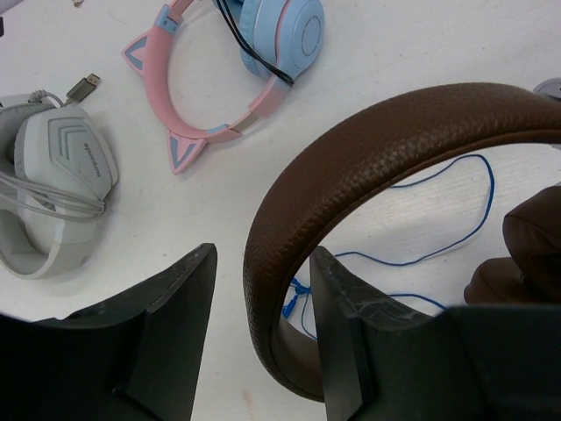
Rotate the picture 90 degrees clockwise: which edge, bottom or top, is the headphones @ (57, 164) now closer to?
top
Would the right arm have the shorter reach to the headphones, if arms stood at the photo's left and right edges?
no
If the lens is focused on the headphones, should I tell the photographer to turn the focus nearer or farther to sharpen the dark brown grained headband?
nearer
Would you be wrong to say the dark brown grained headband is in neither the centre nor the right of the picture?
yes
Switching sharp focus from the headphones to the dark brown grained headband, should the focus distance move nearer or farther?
nearer
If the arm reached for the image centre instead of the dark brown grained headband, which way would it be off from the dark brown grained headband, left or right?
left
